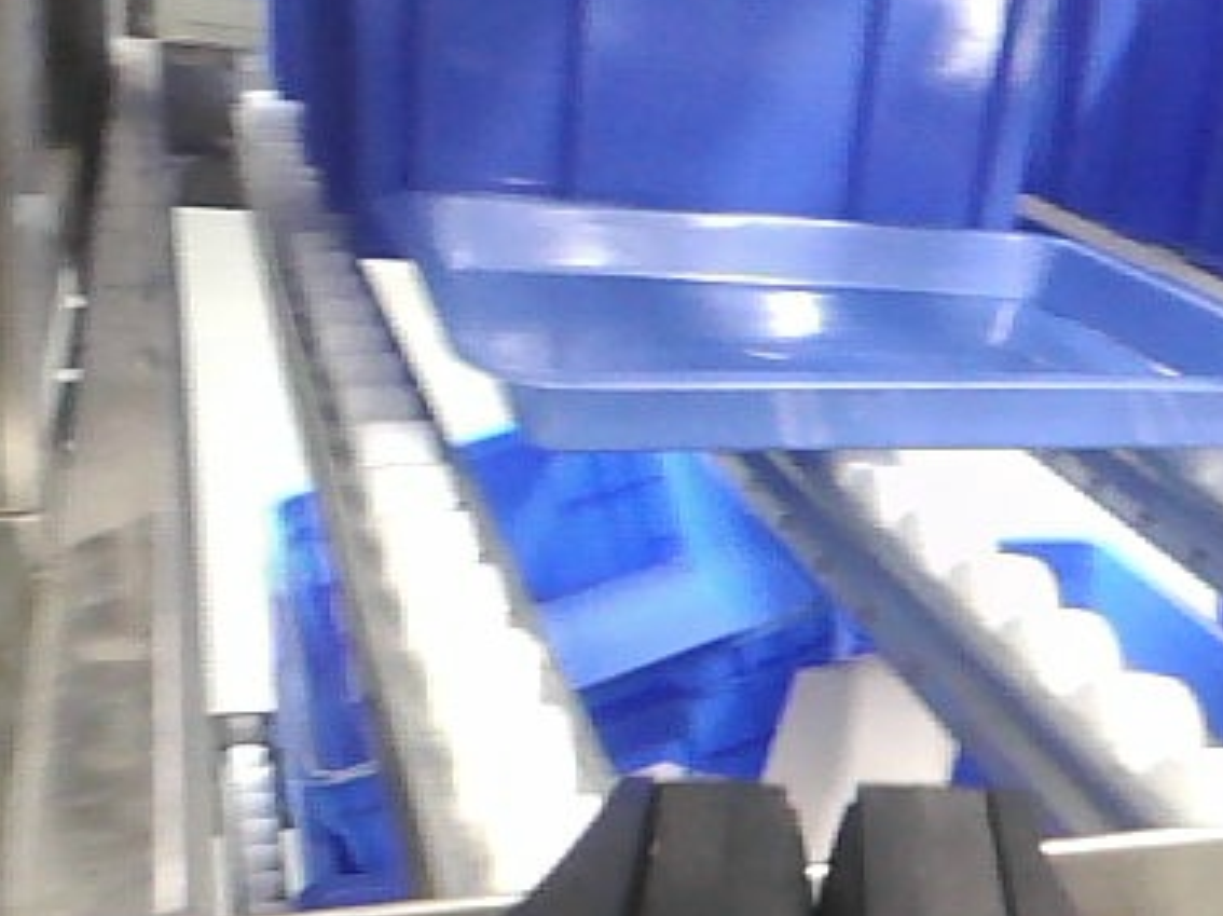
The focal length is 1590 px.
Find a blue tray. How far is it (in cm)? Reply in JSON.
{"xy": [632, 328], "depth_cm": 57.4}
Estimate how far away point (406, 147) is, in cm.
70.3
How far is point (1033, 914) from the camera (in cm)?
9.9
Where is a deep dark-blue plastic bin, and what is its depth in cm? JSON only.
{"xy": [587, 24], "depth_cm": 70.3}
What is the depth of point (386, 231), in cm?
68.5
